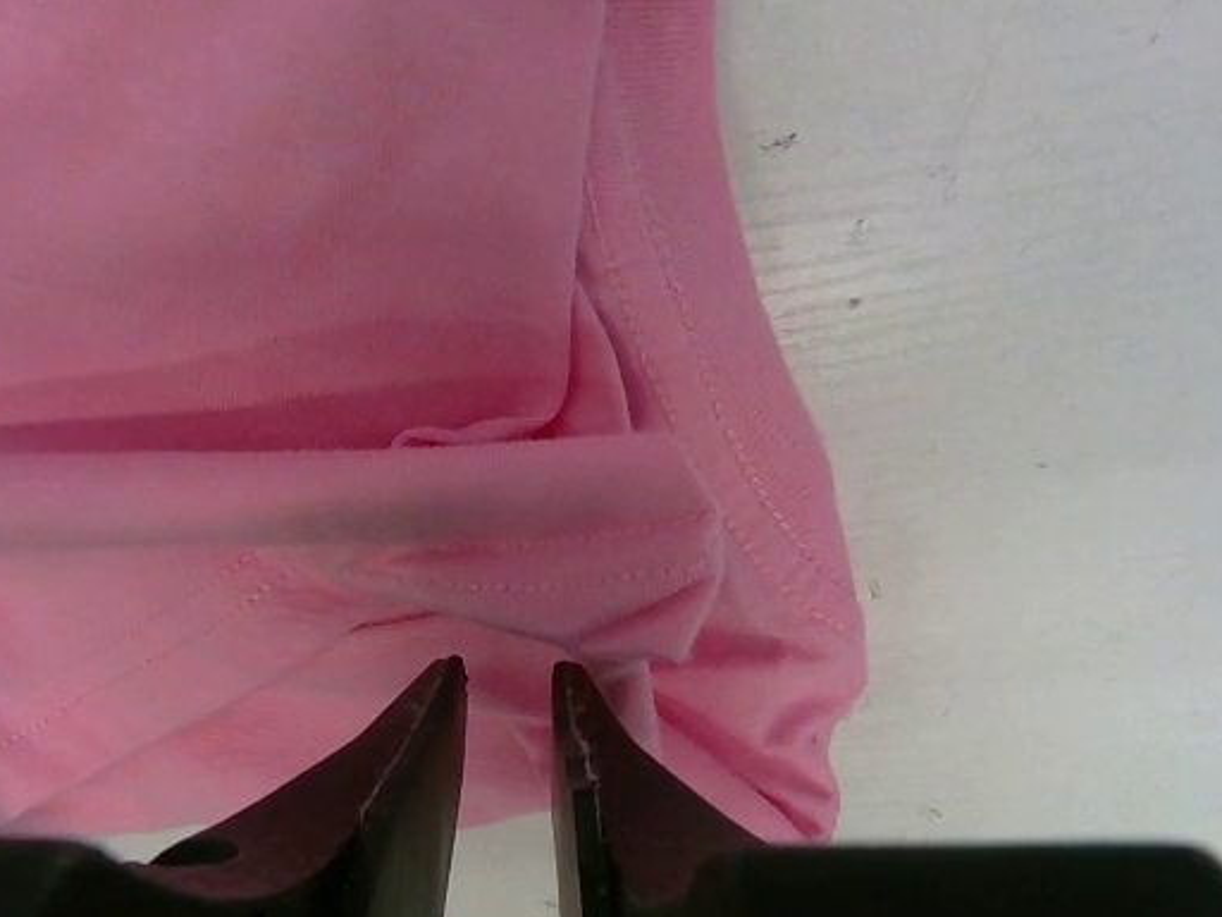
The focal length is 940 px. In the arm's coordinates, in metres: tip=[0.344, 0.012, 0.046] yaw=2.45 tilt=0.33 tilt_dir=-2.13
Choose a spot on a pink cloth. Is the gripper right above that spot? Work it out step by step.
Pink cloth: pixel (266, 349)
Spot straight below the gripper: (514, 613)
Error right in the image ~ -0.042 m
Error up in the image ~ 0.043 m
Image right, in the arm's axes = (cos(yaw), sin(yaw)) = (cos(2.45), sin(2.45)) = (-0.770, 0.638)
Image up, in the arm's axes = (-sin(yaw), cos(yaw)) = (-0.638, -0.770)
Move = error right * image right + error up * image up = -0.042 * (-0.770, 0.638) + 0.043 * (-0.638, -0.770) = (0.005, -0.060) m
Target = tip + move = (0.344, 0.012) + (0.005, -0.060) = (0.349, -0.048) m
Length of the move = sqrt(0.005**2 + (-0.060)**2) = 0.060 m
Lined up (within 0.02 m)? 0.060 >= 0.02, so no
